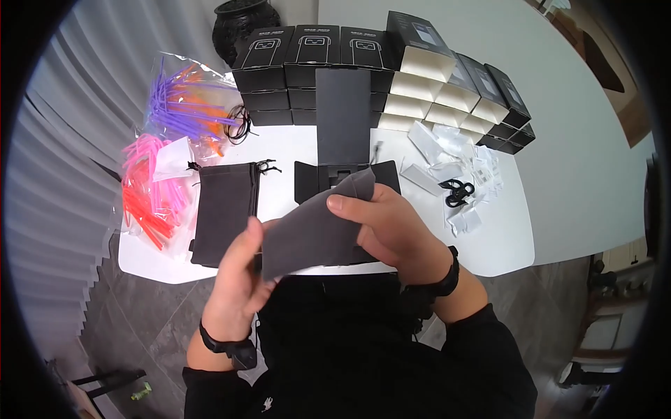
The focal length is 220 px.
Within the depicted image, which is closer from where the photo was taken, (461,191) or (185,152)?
(185,152)

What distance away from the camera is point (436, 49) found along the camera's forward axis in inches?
10.52

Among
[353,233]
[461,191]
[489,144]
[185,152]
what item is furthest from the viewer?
[489,144]

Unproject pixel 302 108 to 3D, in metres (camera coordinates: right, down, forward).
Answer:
(-0.066, -0.213, 0.422)

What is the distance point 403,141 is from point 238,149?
15.40 inches

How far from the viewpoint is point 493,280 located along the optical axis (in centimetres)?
110.3

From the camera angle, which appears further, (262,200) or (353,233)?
(262,200)

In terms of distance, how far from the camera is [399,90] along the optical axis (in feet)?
1.251

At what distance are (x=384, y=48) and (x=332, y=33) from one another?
117 mm

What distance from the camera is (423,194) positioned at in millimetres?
451

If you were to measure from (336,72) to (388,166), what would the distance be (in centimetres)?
19.3

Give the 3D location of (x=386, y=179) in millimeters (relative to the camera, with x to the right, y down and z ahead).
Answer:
(93, -49, 368)

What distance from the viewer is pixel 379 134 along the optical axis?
480mm

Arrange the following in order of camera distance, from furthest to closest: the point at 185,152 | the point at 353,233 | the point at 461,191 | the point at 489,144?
the point at 489,144, the point at 461,191, the point at 185,152, the point at 353,233

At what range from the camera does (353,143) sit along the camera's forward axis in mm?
378

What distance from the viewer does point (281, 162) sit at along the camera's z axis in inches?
17.76

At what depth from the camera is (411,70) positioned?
1.049ft

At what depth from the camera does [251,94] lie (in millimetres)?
369

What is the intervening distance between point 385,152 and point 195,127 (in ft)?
1.446

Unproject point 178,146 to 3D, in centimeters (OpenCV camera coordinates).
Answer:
(-34.0, -13.5, 36.9)

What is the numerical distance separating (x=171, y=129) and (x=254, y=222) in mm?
428

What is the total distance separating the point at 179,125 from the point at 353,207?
465 millimetres

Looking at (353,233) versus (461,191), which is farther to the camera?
(461,191)
